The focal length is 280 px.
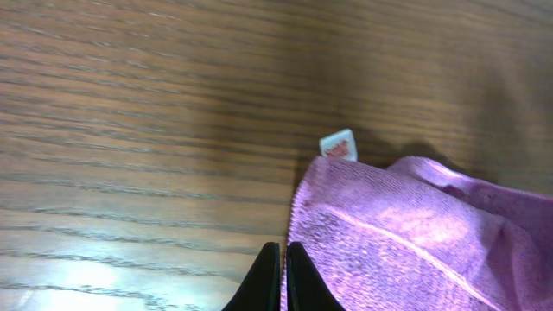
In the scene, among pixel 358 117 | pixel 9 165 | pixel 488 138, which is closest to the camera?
pixel 9 165

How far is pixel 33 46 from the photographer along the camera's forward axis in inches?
4.84

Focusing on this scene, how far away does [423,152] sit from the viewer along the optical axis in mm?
180

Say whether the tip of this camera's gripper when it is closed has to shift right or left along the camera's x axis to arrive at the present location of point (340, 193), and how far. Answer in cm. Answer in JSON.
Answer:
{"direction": "right", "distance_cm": 3.4}

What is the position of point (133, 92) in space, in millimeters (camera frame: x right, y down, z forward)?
(-70, -31, 134)

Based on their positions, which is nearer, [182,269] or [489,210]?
[182,269]

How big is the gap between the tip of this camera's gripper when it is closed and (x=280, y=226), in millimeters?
62

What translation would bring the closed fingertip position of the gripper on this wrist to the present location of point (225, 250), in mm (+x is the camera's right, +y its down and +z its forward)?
(-28, 16, 54)

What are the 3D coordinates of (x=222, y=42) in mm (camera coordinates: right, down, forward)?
(-29, -59, 144)

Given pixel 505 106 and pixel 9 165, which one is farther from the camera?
pixel 505 106

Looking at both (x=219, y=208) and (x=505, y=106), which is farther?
(x=505, y=106)

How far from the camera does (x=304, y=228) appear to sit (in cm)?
15.1

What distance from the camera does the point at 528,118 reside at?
20.3cm

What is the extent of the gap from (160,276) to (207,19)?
5.22 inches

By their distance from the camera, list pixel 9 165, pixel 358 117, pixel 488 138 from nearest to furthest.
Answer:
pixel 9 165, pixel 358 117, pixel 488 138

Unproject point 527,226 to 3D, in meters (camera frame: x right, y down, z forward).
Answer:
(0.155, 0.044, 0.173)

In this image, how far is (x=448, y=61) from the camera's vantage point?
182 millimetres

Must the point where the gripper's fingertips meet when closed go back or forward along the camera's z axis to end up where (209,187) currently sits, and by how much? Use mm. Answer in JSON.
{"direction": "forward", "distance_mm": 50}

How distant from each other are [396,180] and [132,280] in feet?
0.478

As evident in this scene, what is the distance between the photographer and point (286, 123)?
15.5 cm

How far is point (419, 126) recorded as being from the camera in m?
0.178

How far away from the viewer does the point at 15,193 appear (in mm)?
123

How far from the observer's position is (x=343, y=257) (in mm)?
155

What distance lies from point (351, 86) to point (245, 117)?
0.065 m

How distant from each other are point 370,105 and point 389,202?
58mm

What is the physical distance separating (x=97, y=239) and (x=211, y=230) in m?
0.053

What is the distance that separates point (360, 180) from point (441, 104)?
0.084 meters
